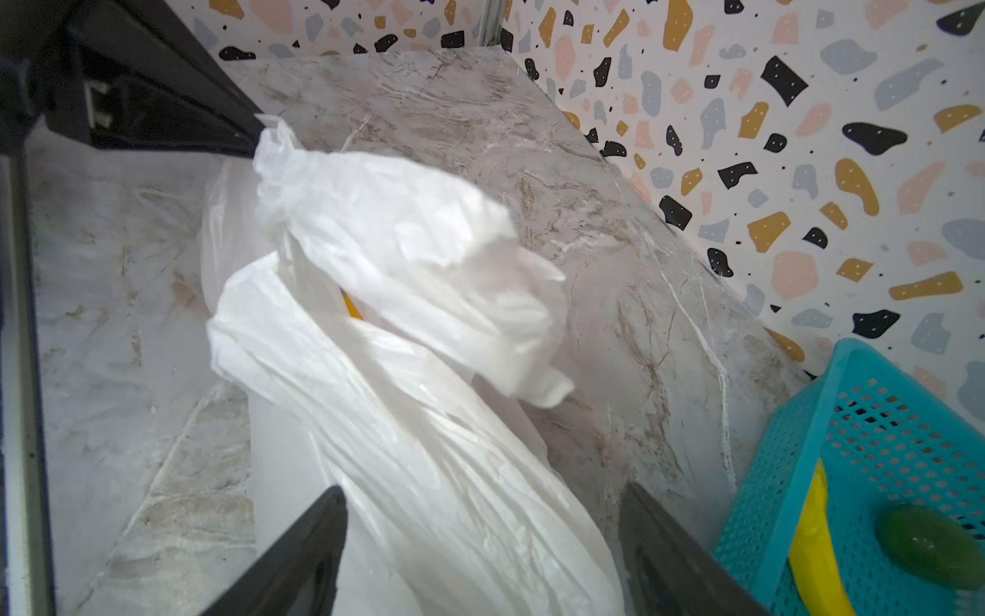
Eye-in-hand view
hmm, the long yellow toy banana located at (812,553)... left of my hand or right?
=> right
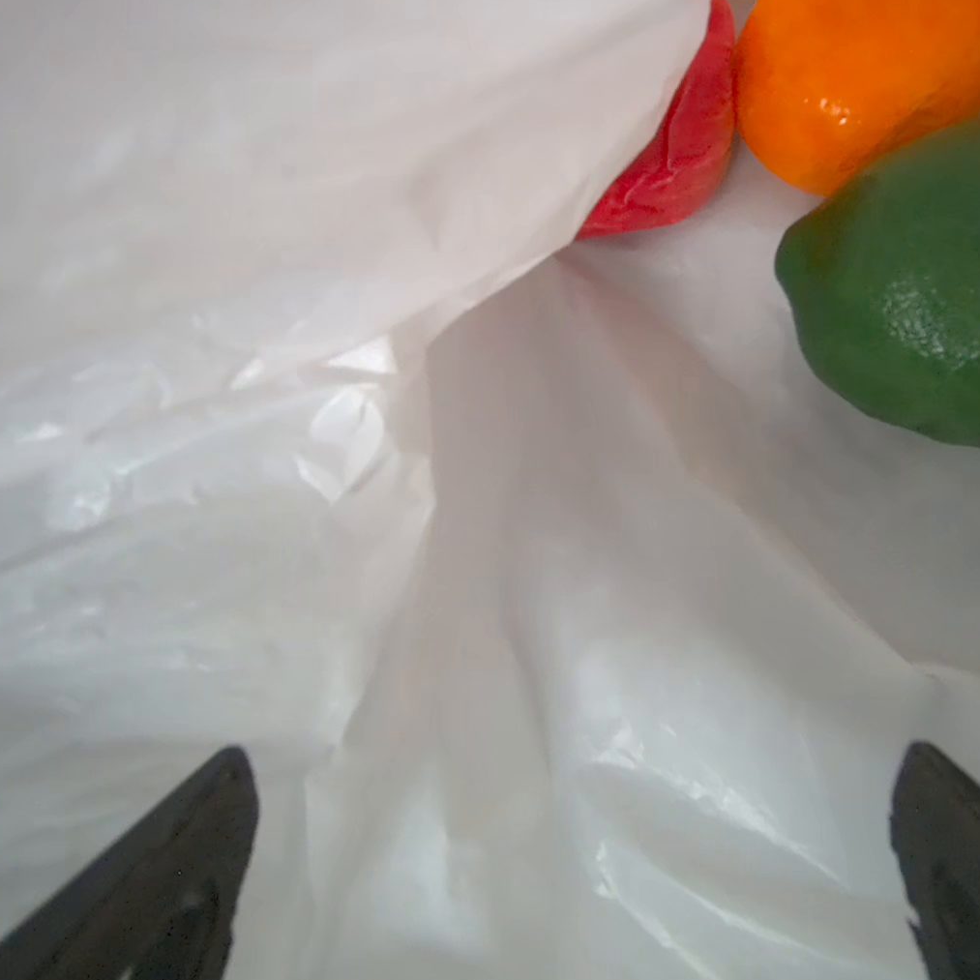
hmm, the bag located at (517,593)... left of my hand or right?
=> left
